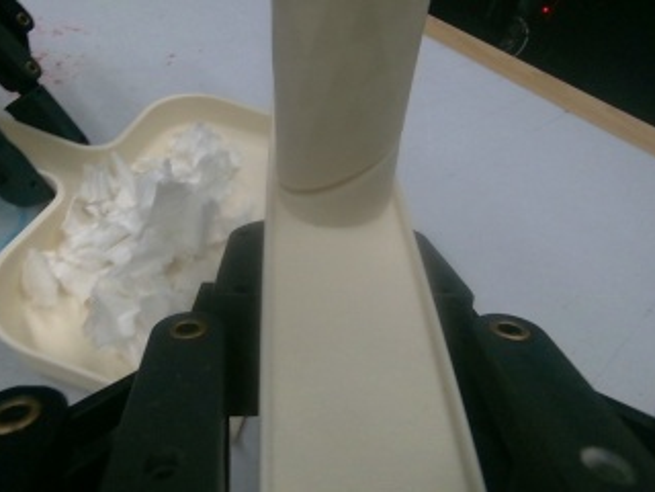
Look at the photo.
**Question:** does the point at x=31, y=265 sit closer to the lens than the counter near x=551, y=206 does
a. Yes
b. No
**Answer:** a. Yes

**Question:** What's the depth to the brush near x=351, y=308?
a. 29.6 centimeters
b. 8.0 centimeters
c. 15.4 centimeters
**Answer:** b. 8.0 centimeters

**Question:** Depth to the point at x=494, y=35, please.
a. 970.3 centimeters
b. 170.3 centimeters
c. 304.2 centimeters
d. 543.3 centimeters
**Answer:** b. 170.3 centimeters

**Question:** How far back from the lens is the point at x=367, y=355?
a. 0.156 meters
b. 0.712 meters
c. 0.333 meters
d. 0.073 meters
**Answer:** d. 0.073 meters

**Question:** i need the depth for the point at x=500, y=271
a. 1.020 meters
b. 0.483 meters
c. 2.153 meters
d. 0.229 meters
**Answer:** d. 0.229 meters

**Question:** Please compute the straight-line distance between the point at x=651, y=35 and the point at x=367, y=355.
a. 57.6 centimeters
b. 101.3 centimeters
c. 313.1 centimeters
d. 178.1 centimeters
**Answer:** d. 178.1 centimeters

